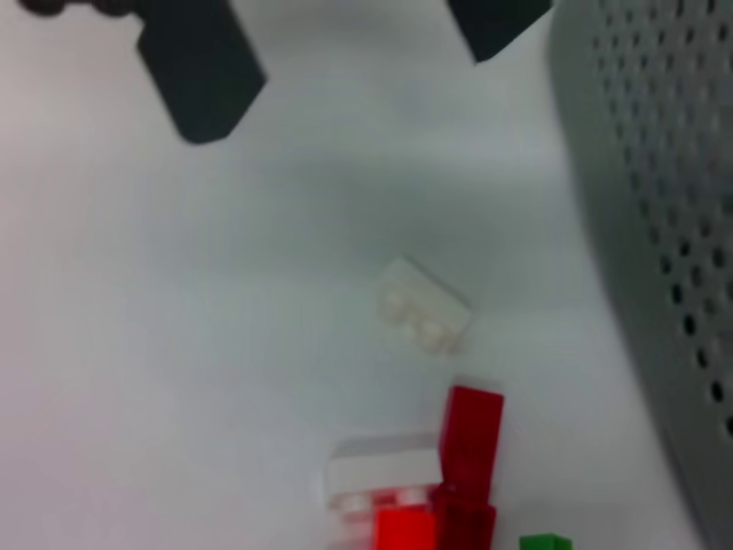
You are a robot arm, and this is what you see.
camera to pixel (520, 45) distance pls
29.8cm
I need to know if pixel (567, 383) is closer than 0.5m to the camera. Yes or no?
yes
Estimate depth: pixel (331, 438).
20.5cm
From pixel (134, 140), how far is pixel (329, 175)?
6.9cm
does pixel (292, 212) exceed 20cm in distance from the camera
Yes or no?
yes
